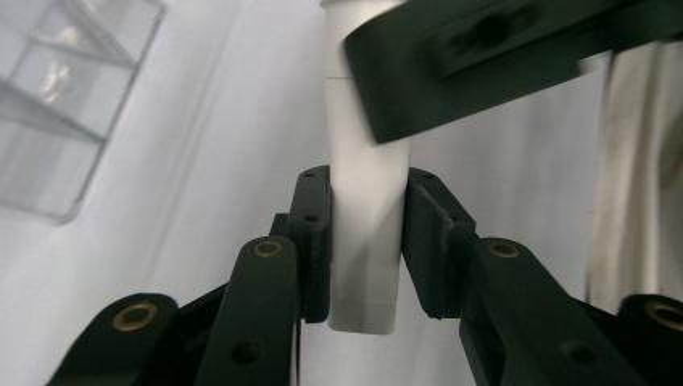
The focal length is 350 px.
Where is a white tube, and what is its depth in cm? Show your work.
Position in the image: (366, 200)
Endpoints: (330, 167), (407, 165)
Size in pixels = √((407 − 330)² + (167 − 165)²) = 77 px
Physical size ≈ 2.1 cm
Distance from the camera = focal length × physical size / size in pixels = 350 × 2.1 / 77 = 9.5 cm
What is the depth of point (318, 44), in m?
0.189
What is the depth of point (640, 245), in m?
0.183
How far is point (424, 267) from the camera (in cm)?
8.8
